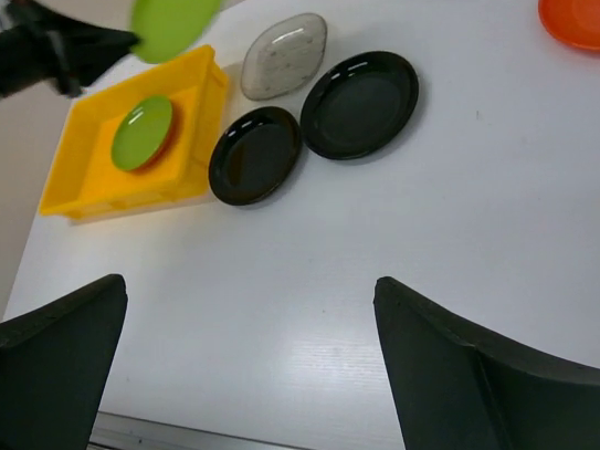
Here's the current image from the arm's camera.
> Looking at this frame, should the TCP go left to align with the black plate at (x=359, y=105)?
No.
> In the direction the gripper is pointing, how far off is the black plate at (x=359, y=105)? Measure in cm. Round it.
38
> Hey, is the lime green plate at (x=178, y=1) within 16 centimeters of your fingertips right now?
No.
